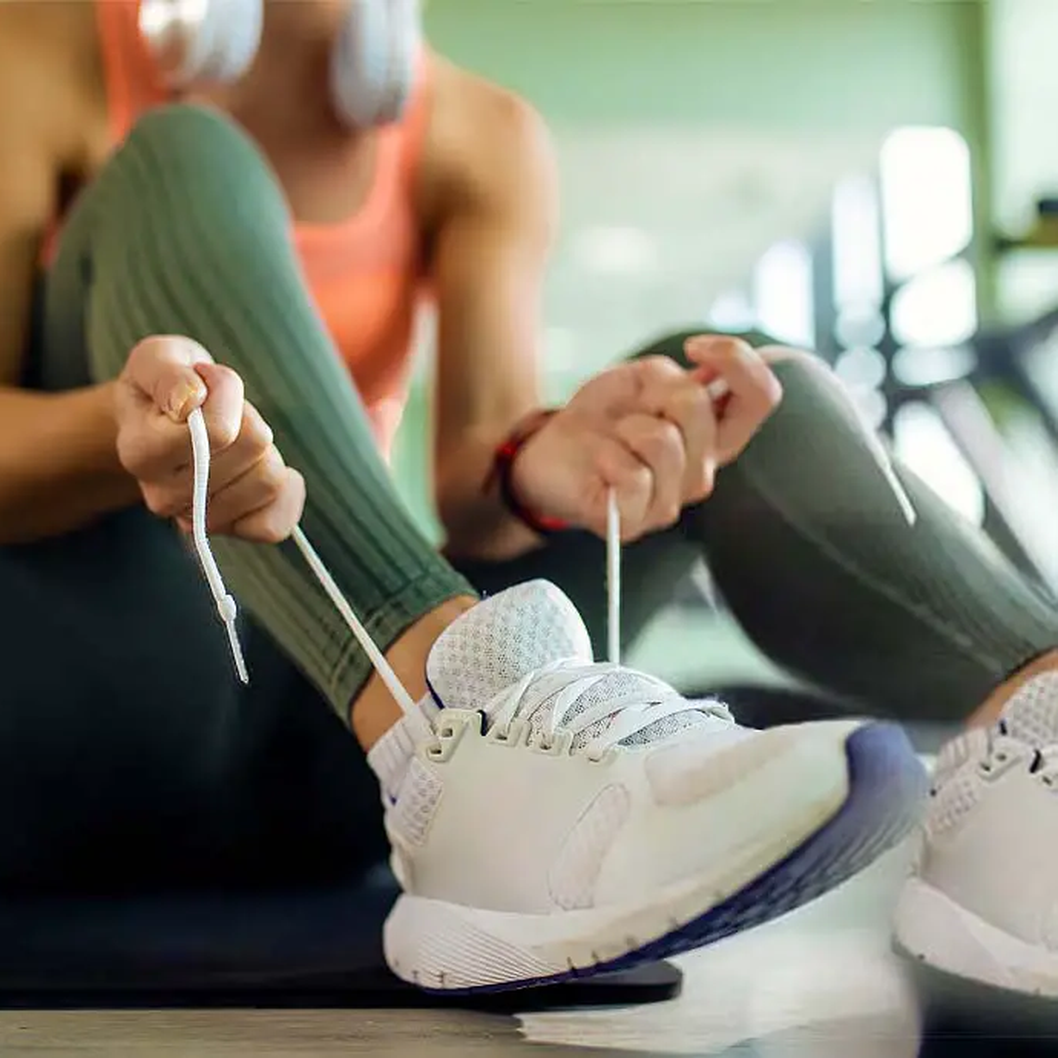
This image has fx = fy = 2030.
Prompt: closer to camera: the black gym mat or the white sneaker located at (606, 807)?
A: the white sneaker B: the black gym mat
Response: A

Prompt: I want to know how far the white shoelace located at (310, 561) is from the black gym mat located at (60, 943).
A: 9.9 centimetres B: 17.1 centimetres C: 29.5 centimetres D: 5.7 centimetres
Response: C

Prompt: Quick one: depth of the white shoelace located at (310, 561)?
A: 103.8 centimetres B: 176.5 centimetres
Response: A

